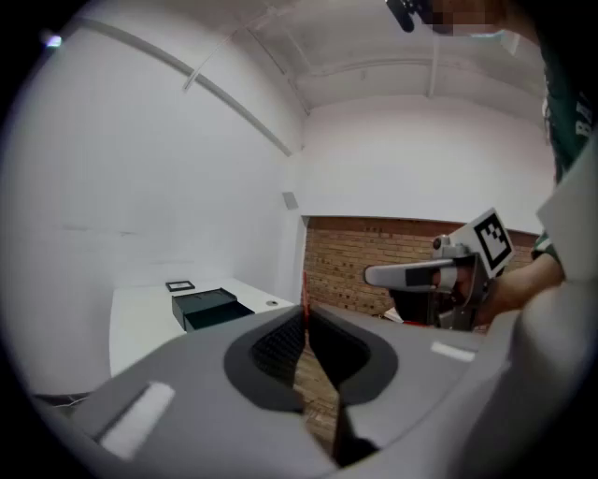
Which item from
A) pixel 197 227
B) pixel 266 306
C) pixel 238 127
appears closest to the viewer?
pixel 266 306

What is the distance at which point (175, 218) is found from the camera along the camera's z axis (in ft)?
2.110

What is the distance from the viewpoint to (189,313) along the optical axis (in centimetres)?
36.6

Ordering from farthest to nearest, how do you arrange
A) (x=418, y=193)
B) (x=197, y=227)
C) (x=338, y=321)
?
(x=418, y=193)
(x=197, y=227)
(x=338, y=321)

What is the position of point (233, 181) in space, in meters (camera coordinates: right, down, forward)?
(-0.503, -0.427, 0.961)

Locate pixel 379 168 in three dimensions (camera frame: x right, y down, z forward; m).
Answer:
(0.797, -0.700, 1.218)

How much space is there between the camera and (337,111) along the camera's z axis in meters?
1.468

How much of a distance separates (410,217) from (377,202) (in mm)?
332

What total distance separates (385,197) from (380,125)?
90.5 centimetres

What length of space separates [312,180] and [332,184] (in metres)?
0.248

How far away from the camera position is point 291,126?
4.610ft

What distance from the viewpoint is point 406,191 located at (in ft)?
3.598

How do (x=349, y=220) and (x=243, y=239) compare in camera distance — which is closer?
(x=243, y=239)

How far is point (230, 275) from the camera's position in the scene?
1016 mm

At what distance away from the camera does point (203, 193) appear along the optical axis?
30.48 inches

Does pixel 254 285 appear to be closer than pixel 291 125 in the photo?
Yes

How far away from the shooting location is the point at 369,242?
1.354 m

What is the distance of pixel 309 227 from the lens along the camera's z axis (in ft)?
5.545

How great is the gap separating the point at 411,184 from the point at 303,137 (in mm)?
1451

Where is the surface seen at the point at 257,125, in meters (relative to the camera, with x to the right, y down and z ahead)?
(-0.385, -1.023, 1.048)

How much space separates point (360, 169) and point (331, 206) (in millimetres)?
491

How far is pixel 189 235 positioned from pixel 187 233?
1.8 cm

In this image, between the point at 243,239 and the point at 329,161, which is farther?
the point at 329,161
